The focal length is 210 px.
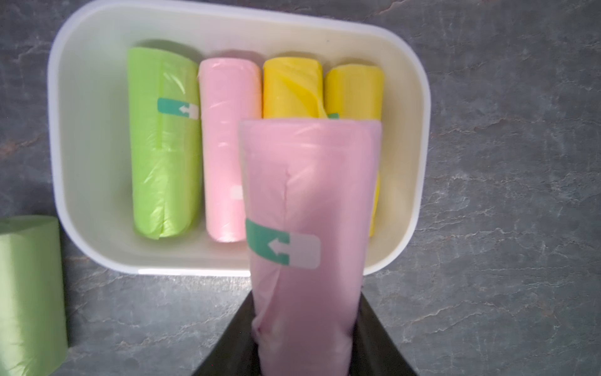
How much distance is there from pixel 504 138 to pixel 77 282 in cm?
45.9

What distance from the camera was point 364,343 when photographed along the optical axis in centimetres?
6.3

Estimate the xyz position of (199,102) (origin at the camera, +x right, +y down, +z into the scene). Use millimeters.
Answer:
(-80, -60, 167)

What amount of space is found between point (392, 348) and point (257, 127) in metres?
0.071

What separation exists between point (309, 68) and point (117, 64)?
146mm

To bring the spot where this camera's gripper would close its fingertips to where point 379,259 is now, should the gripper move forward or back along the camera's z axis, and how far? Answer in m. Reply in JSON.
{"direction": "forward", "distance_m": 0.065}

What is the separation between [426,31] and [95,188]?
31.8cm

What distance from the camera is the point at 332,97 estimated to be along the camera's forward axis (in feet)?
0.556

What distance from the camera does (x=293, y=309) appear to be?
68 millimetres

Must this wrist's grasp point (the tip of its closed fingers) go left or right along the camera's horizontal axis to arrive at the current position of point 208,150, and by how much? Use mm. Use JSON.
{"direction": "left", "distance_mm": 70}

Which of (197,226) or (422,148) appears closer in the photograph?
(422,148)

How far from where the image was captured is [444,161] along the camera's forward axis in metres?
0.225

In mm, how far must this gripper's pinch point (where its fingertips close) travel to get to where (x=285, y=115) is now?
118

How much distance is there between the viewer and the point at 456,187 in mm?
229

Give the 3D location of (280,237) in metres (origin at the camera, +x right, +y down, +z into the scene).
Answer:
(-0.006, 0.015, 0.065)

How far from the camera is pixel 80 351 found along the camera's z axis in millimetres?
210

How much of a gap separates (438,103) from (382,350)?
0.232m

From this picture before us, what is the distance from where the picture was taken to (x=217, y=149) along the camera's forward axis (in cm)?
15.5

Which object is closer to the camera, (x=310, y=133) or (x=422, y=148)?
(x=310, y=133)

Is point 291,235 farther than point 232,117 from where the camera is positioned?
No

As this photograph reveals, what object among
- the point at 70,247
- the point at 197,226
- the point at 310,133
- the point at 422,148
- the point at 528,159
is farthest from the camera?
the point at 528,159

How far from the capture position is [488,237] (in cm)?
24.0

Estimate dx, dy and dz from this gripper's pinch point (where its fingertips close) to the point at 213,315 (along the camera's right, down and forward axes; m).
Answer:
(-0.092, 0.078, 0.124)

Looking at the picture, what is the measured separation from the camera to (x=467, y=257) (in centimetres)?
24.0

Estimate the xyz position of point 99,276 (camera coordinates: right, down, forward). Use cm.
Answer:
(-19.6, 8.4, 20.5)

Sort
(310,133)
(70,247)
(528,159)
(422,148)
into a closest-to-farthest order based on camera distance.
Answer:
(310,133) → (422,148) → (70,247) → (528,159)

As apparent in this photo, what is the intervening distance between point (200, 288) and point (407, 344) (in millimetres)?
240
